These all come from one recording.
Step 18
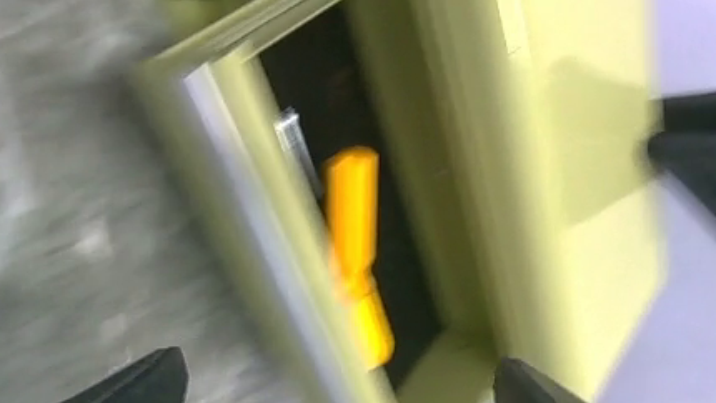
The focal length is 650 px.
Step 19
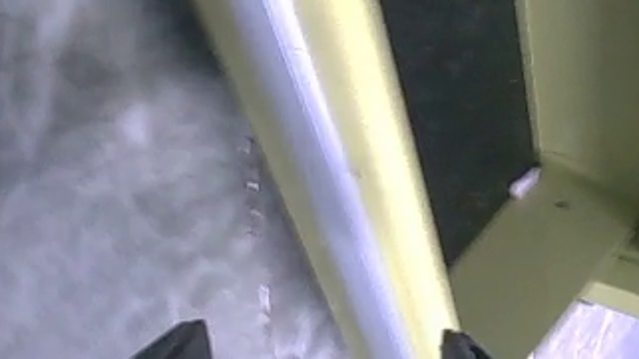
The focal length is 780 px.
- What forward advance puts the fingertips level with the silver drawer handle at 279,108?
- 48 millimetres
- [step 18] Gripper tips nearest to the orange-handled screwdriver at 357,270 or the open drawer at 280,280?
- the open drawer
